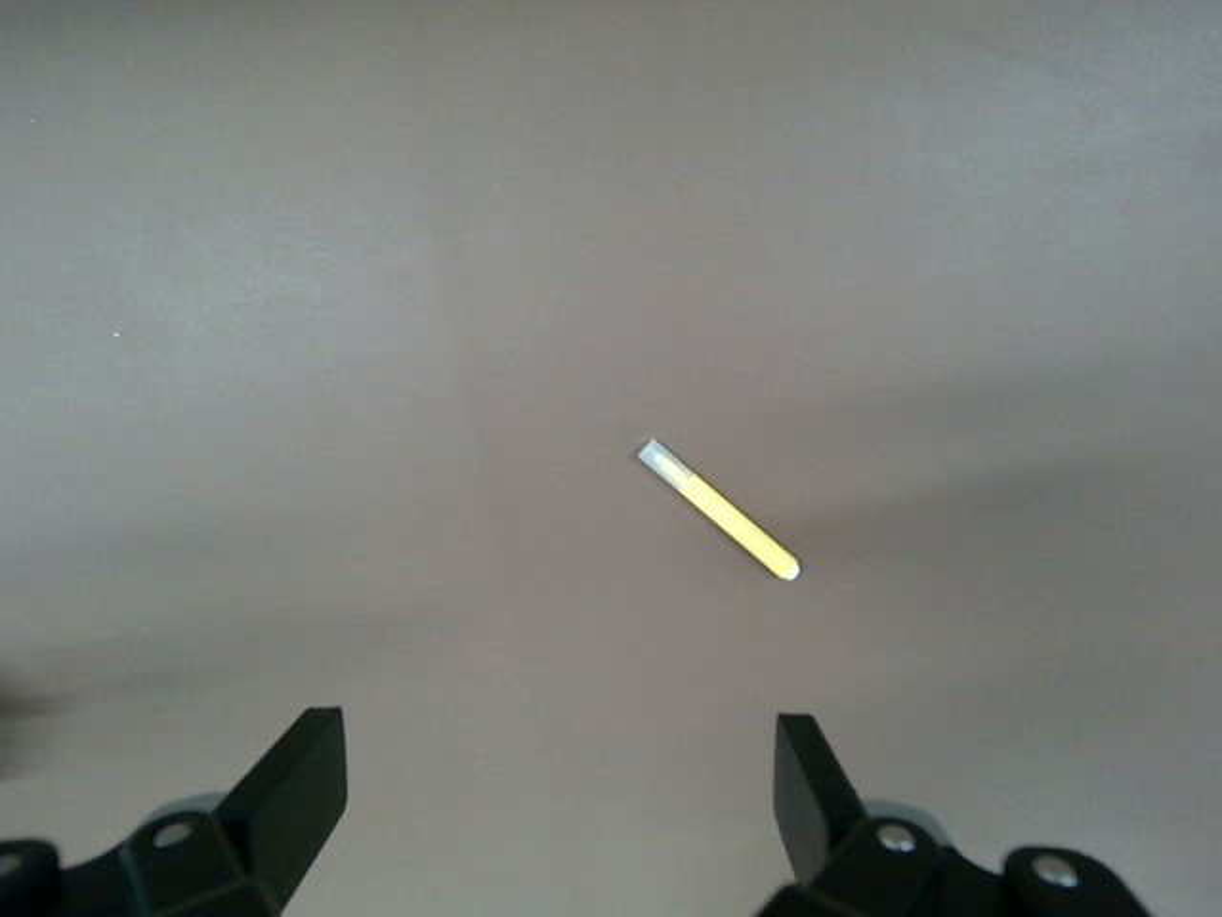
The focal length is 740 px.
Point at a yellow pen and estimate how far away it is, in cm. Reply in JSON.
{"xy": [760, 545], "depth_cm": 49.2}
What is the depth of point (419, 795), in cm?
54.1
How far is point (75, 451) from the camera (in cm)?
49.2
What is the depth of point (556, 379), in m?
0.48
